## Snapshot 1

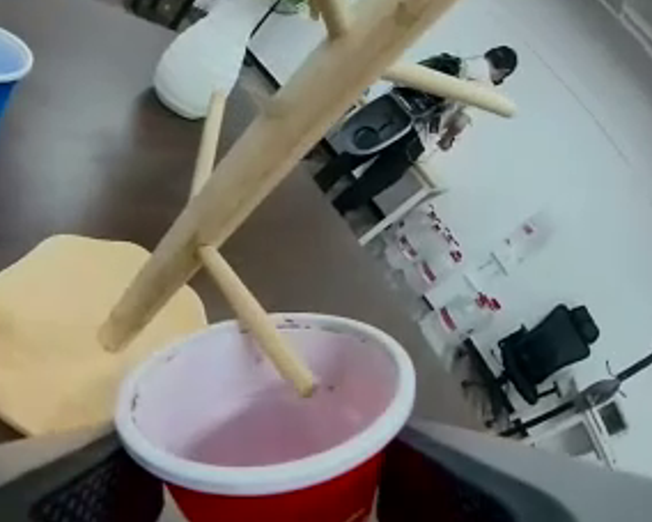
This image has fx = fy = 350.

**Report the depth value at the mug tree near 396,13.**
0.08 meters.

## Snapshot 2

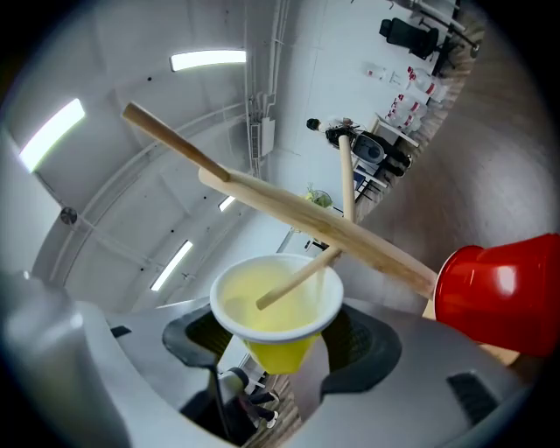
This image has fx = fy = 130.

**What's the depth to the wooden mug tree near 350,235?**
0.07 meters.

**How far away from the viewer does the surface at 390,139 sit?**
1.77 meters.

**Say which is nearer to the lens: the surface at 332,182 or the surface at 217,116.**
The surface at 217,116.

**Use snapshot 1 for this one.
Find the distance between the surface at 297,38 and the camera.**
3.26 meters.

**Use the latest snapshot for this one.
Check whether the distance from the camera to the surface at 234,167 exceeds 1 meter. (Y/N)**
Y.

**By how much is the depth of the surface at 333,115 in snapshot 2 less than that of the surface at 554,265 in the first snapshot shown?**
0.62 meters.

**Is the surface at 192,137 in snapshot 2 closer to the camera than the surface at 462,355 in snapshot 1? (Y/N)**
Y.

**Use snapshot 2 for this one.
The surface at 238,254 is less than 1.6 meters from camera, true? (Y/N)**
N.

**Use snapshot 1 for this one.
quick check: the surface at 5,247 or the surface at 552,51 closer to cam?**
The surface at 5,247.

